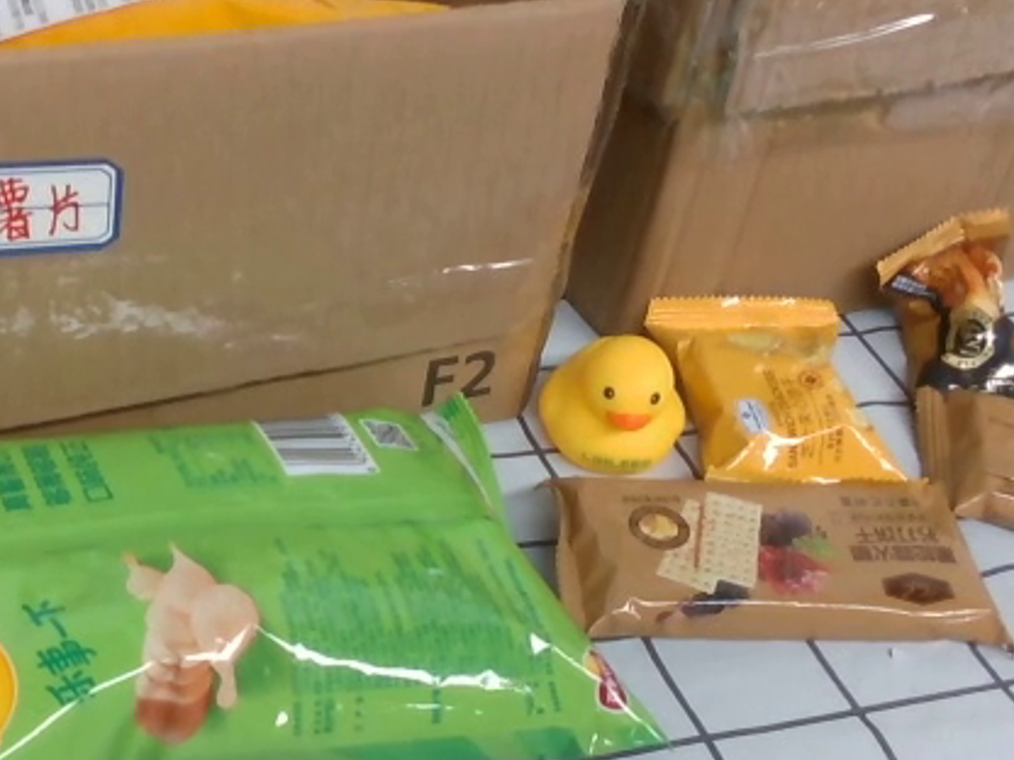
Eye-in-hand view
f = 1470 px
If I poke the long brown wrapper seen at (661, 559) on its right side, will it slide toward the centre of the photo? yes
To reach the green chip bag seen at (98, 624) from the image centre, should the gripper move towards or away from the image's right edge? away from
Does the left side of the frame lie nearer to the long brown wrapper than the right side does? no
